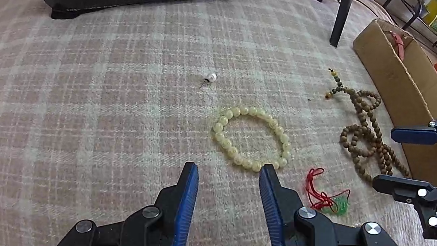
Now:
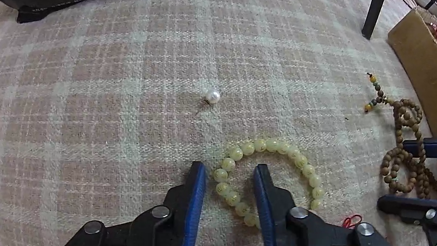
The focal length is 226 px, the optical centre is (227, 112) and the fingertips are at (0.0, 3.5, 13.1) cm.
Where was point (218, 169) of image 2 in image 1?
[216, 123]
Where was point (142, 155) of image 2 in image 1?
[161, 112]
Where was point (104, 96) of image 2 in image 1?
[135, 74]
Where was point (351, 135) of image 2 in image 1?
[313, 111]
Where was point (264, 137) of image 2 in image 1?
[246, 106]
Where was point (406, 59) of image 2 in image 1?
[367, 61]
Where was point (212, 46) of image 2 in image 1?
[210, 46]
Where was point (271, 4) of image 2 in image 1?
[254, 18]
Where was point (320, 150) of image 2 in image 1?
[288, 118]
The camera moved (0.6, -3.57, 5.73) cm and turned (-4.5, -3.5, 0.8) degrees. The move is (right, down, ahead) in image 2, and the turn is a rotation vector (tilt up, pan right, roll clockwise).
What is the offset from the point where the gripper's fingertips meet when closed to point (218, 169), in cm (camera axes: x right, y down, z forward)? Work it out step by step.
Same point in image 1: (216, 123)
Lens distortion: small
With the camera's turn undone = (216, 123) rotated by (4.5, 3.5, -0.8) degrees = (230, 105)
Shift in y = 105 - 169 = -64 px
Pixels from centre = 105 - 112 = -7 px
Depth = (focal length · move down - pixels from centre · move ahead) / shift = (226 · (-3.57) - (-7) · 5.73) / (-64) = (-806.82 - (-40.11)) / (-64) = -766.71 / (-64) = 12.0 cm
Right of the camera = (x - centre x) · depth / focal length = (218 - 227) · 12.0 / 226 = -0.5 cm
Down from the camera = (y - centre y) · depth / focal length = (169 - 112) · 12.0 / 226 = 3.0 cm
From the fingertips = (right, down, depth) - fingertips = (-0.5, 3.0, 12.0) - (0.0, 3.5, 13.1) = (-0.5, -0.5, -1.1) cm
Between the fingers? yes
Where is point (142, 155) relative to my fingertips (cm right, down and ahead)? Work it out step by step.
Same point in image 1: (161, 112)
Lens distortion: small
With the camera's turn undone = (161, 112) rotated by (4.5, 3.5, -0.8) degrees = (175, 95)
Shift in y = 95 - 155 = -60 px
Pixels from centre = 95 - 112 = -17 px
Depth = (focal length · move down - pixels from centre · move ahead) / shift = (226 · (-3.57) - (-17) · 5.73) / (-60) = (-806.82 - (-97.41)) / (-60) = -709.41 / (-60) = 11.8 cm
Right of the camera ≈ -4.7 cm
Down from the camera ≈ 2.4 cm
From the fingertips = (right, down, depth) - fingertips = (-4.7, 2.4, 11.8) - (0.0, 3.5, 13.1) = (-4.7, -1.1, -1.3) cm
Between the fingers? maybe
